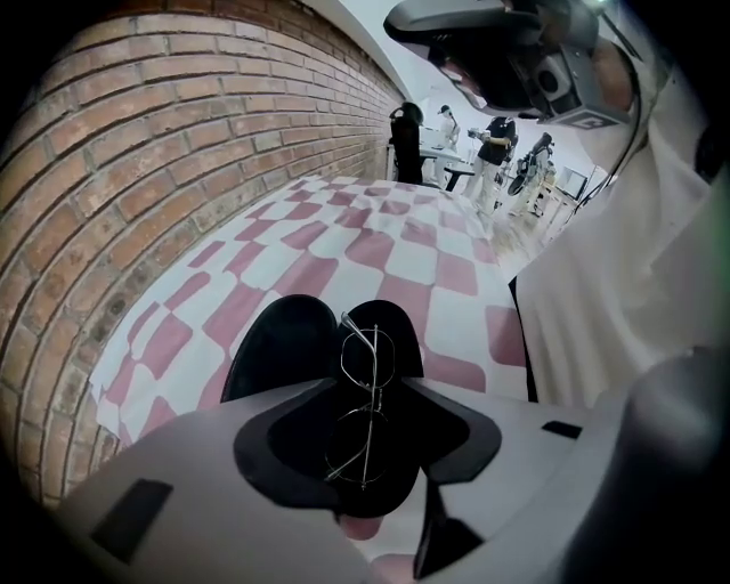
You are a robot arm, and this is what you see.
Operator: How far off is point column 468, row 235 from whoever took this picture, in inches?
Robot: 11.8
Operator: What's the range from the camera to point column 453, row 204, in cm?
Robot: 39.5
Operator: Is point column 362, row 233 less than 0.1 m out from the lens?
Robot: No
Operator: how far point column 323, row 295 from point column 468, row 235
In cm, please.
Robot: 29.6
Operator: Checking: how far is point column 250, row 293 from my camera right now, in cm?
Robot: 20.6
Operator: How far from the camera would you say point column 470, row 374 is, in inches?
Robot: 5.8
